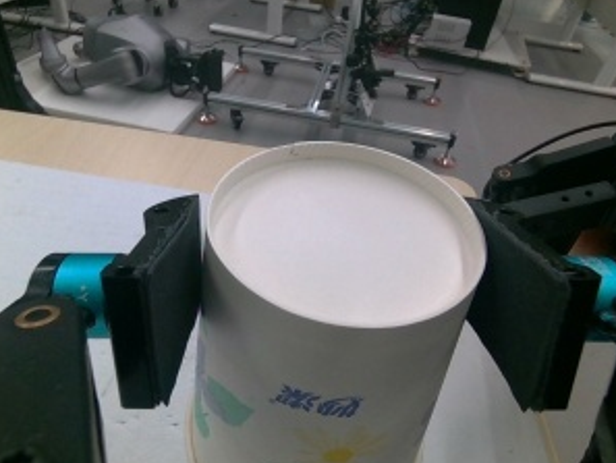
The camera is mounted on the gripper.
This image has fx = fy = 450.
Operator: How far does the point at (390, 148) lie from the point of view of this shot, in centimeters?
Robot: Depth: 173.6 centimeters.
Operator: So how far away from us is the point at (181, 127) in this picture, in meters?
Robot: It's 1.615 meters away.
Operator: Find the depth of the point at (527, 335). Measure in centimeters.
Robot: Maybe 7.8 centimeters.
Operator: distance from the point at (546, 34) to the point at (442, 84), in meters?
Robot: Around 1.387 meters.
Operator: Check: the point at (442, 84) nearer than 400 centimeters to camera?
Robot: yes
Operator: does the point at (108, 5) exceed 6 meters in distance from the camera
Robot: no
